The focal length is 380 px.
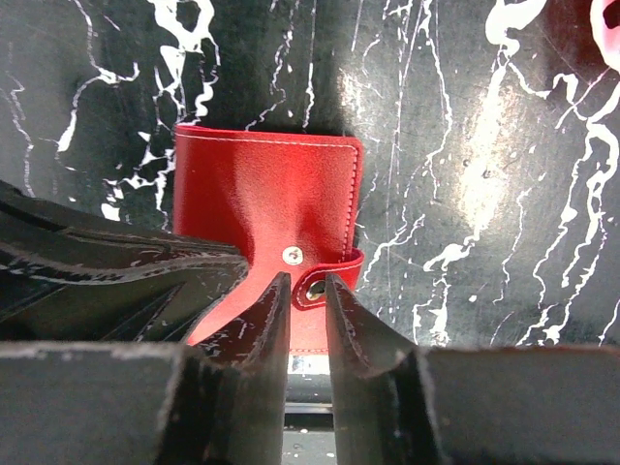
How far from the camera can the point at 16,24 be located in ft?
0.463

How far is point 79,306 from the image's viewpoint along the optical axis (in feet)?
0.330

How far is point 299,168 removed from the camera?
14.9 cm

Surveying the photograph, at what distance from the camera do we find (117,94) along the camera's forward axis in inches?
5.98

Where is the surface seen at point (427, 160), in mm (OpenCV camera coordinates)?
(50, -34, 167)

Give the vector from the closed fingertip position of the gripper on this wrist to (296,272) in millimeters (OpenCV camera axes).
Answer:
(-6, -4, 18)

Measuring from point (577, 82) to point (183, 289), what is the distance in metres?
0.177

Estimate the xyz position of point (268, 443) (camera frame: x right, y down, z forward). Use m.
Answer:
(-0.008, 0.039, 0.071)

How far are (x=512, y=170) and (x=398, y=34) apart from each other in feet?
0.256

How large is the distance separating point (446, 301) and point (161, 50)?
0.174 metres

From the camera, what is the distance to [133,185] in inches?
6.57

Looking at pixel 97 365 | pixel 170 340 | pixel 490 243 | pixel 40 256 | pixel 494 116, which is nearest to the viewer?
pixel 97 365

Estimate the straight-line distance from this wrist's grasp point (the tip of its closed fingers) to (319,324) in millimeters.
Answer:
36

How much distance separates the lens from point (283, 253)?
16.3 centimetres

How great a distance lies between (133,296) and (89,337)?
16 mm

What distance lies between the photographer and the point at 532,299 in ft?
0.649

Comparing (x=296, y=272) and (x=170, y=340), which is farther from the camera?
(x=296, y=272)

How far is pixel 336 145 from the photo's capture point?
0.481ft

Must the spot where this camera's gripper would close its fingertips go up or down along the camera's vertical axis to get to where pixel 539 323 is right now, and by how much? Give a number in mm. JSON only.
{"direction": "down", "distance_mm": 28}

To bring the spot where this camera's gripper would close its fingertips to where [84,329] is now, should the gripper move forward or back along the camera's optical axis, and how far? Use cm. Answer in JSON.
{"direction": "back", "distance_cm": 4.3}

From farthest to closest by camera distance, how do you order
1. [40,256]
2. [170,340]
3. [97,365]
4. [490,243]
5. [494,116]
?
[490,243] → [494,116] → [170,340] → [40,256] → [97,365]

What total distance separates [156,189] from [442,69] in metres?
0.131

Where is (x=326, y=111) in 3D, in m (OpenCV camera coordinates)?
(0.005, -0.052, 0.157)

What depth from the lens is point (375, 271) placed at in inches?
7.40

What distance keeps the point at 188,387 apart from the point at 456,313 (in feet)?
0.619

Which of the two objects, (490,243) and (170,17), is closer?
(170,17)

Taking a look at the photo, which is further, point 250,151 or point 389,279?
point 389,279
